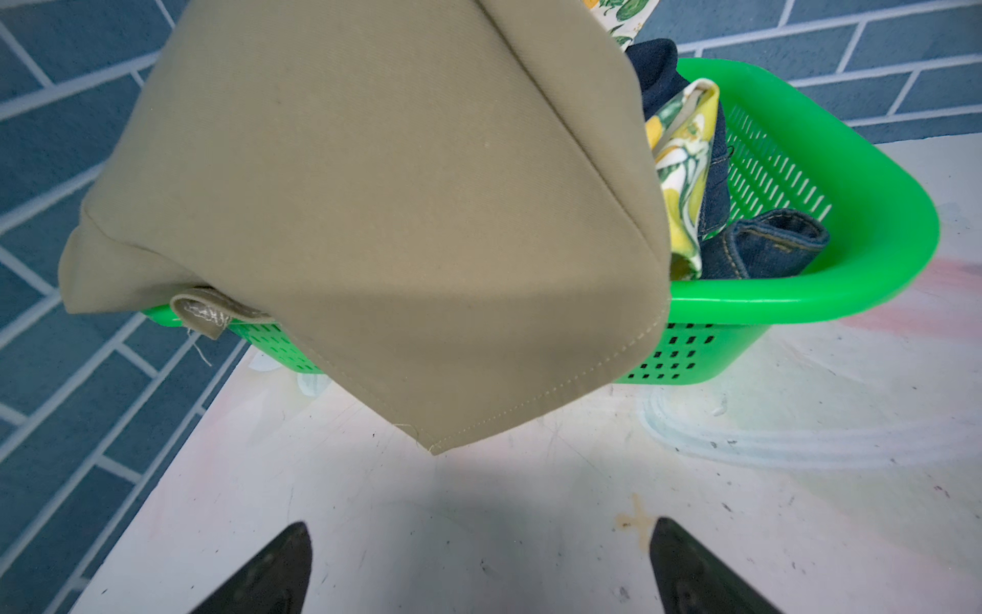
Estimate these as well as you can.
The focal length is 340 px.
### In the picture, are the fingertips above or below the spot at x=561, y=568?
above

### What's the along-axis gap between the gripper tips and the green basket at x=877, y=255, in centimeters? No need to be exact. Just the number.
5

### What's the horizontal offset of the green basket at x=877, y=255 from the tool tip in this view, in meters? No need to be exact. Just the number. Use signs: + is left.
-0.13

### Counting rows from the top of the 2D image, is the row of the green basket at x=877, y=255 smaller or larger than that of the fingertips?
smaller

